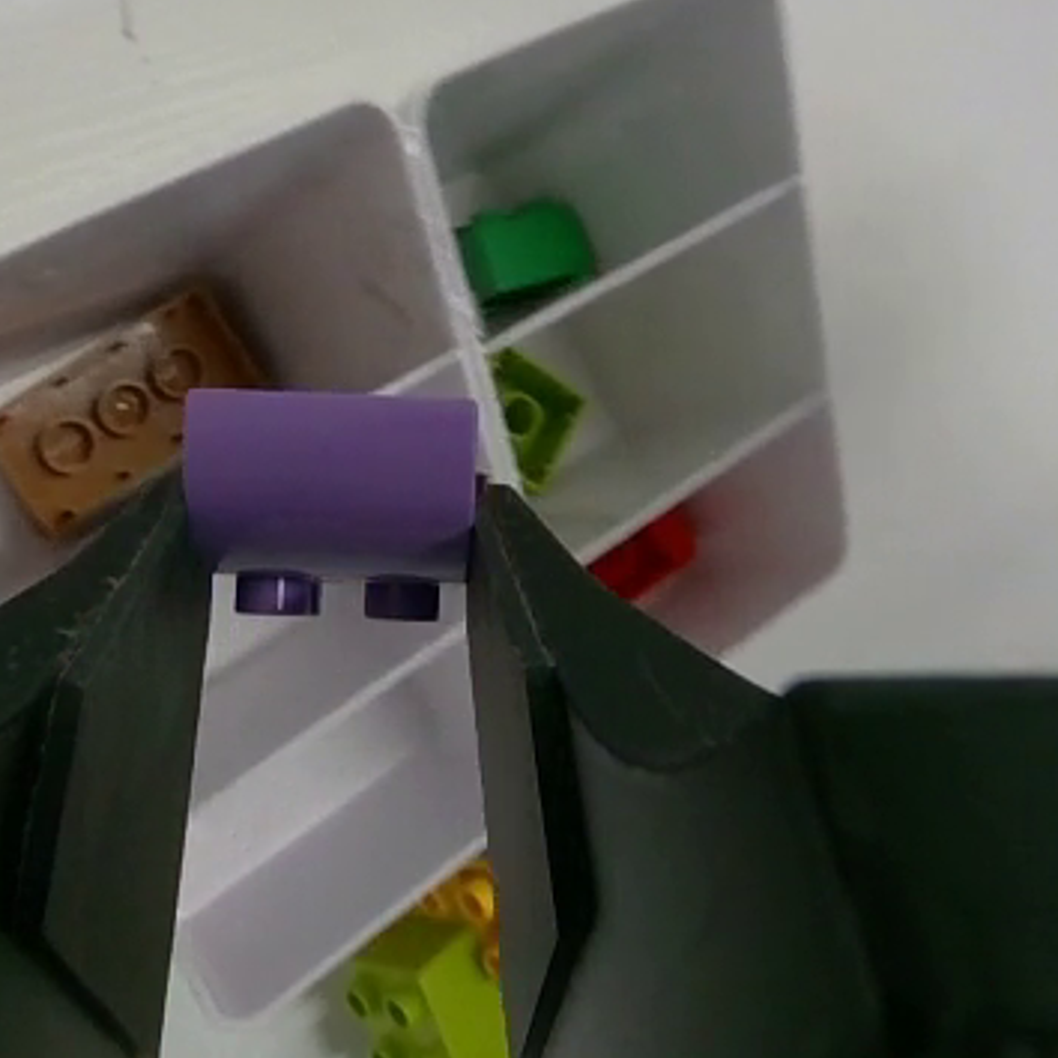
<question>need width of the purple lego at <309, 485>
I need it in centimeters. Format: JSON</question>
<answer>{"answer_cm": 3.2}</answer>
<question>how far apart the white tray at <650, 112> and the red lego at <661, 545>
I need it in centimeters. Format: JSON</question>
<answer>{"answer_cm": 12.2}</answer>
<question>I'm trying to figure out if the purple lego at <309, 485> or the orange lego at <76, 440> is closer to the camera. Which? Format: JSON</question>
<answer>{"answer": "purple lego"}</answer>
